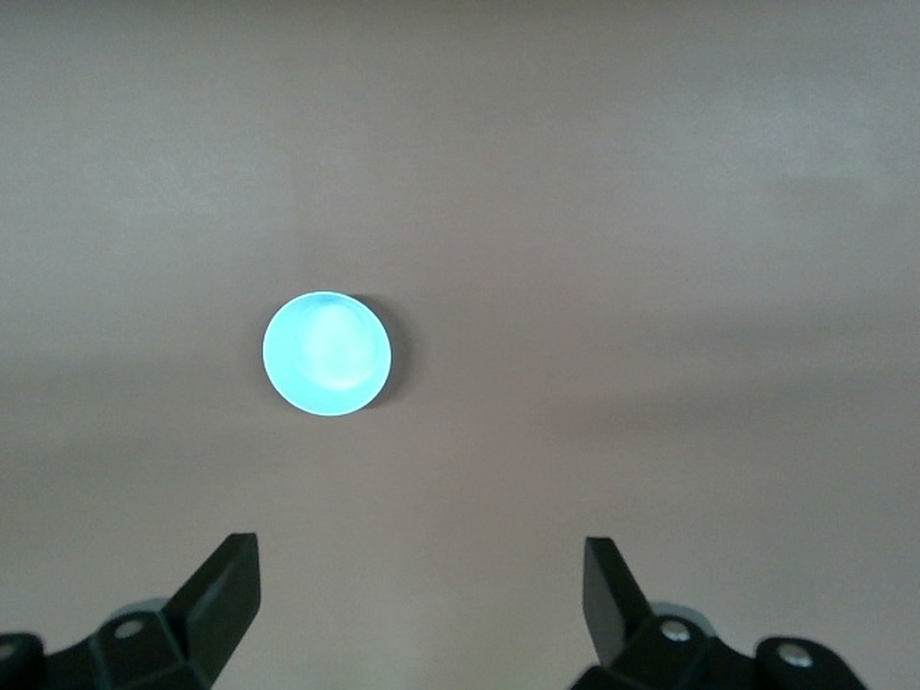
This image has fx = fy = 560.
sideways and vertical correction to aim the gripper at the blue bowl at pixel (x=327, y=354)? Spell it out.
five inches left / zero inches up
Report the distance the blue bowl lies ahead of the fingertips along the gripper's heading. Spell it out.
sixteen inches
